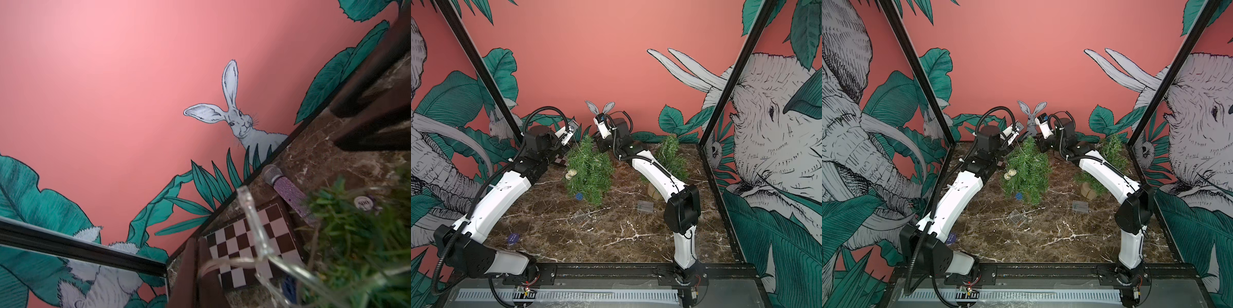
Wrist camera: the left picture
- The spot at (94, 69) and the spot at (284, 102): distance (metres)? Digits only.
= 0.47
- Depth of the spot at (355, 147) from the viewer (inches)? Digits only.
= 5
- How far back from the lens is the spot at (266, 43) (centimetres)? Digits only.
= 41
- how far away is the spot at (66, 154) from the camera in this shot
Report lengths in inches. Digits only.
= 15
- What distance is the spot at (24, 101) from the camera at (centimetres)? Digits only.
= 30
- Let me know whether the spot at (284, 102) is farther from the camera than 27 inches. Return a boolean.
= false
